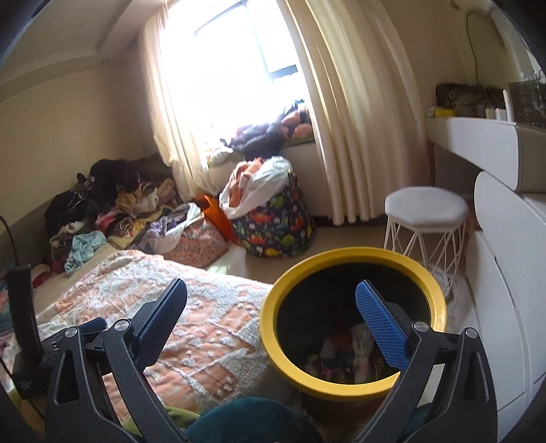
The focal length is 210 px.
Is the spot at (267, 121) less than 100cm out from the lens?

No.

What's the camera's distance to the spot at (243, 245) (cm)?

Approx. 145.4cm.

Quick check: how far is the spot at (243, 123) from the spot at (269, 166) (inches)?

Approx. 33.3in.

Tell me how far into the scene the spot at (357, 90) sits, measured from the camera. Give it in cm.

Approx. 93.1cm.

